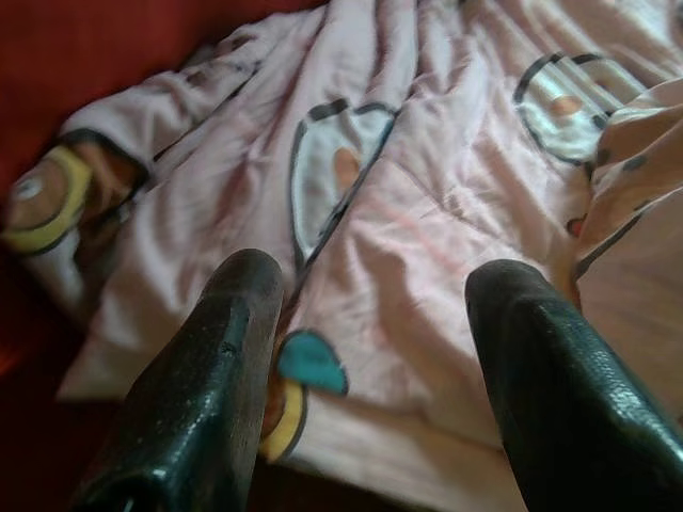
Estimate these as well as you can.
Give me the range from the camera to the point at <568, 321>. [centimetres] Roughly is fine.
about 7 centimetres
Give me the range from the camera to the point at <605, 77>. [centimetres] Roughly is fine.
about 46 centimetres
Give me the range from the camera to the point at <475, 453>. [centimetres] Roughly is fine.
about 27 centimetres
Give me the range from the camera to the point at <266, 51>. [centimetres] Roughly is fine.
about 35 centimetres
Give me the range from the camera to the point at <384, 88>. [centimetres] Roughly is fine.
about 37 centimetres
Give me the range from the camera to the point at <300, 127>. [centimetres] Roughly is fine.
about 31 centimetres
